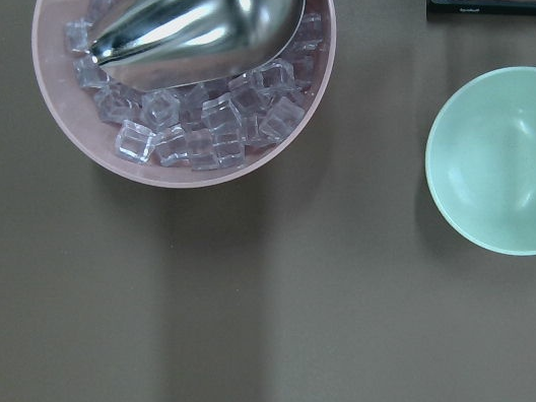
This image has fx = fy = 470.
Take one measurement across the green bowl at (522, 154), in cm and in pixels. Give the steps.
Physical size ≈ 13.6 cm
Edges: (521, 67), (521, 254)
Size in the image = 254 − 67 = 187 px
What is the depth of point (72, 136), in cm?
30.9
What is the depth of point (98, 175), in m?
0.403
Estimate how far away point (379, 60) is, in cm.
39.8
